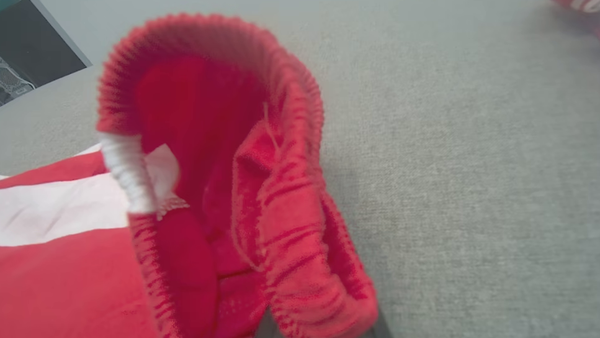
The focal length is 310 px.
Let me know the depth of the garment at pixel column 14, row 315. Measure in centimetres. 12.5 centimetres
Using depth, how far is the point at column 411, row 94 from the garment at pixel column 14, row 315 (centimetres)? 20.5 centimetres
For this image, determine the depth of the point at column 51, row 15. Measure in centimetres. 80.4 centimetres
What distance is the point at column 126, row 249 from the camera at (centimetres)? 13.2 centimetres
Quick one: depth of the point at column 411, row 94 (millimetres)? 157 millimetres
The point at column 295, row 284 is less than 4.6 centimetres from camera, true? No
